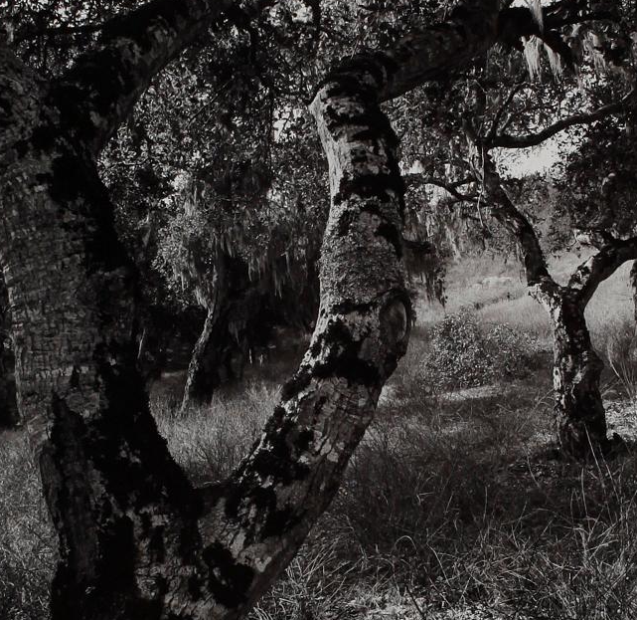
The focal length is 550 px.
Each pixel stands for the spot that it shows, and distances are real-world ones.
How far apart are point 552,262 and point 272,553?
3338 centimetres

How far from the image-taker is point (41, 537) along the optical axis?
13.0 feet

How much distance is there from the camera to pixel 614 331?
430 inches

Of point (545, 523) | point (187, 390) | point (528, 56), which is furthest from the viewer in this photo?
point (187, 390)

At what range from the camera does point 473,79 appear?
6214mm

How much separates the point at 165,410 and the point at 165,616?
1047cm

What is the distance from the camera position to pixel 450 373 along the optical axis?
1077cm

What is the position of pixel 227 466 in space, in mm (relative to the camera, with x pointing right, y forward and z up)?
(-1000, 6015, -1710)

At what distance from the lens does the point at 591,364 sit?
18.3 feet

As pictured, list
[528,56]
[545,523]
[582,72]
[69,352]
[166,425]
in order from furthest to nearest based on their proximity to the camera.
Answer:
[166,425]
[582,72]
[528,56]
[545,523]
[69,352]

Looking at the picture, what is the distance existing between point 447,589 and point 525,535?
2.81 feet

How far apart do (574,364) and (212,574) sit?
15.9 feet

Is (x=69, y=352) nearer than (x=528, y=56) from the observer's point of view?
Yes

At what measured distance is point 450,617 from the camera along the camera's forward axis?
2.95 m

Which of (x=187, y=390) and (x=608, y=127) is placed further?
(x=187, y=390)

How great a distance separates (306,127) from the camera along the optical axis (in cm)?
670

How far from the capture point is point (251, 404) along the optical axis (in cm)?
1019

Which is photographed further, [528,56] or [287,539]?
[528,56]

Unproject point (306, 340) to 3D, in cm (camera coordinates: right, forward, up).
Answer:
(-47, 2179, -122)

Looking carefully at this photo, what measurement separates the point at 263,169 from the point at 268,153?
1265mm

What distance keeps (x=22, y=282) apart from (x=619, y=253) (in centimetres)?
590

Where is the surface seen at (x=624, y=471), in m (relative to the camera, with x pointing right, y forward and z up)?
(2.43, 4.33, -1.28)

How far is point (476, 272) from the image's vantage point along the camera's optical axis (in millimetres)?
36387
